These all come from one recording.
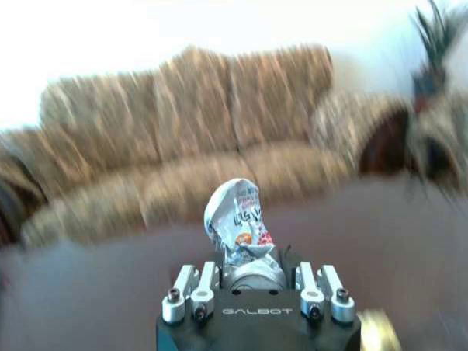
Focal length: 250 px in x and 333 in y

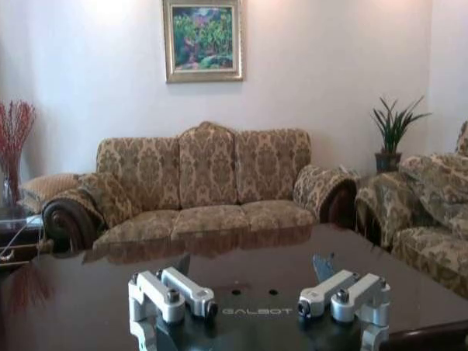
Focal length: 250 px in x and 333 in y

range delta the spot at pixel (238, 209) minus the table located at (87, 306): 4.3 feet
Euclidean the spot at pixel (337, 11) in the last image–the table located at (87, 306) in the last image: 10.0 feet
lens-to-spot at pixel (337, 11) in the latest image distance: 9.2 feet
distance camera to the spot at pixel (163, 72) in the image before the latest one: 5.8 feet
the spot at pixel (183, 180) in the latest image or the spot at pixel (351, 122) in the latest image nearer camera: the spot at pixel (183, 180) in the latest image
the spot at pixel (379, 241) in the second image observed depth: 5.8 feet
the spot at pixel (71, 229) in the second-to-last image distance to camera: 3.8 feet
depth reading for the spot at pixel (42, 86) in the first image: 5.4 feet
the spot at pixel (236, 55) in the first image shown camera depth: 6.0 feet
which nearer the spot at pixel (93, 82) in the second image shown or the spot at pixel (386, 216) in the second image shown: the spot at pixel (386, 216) in the second image shown
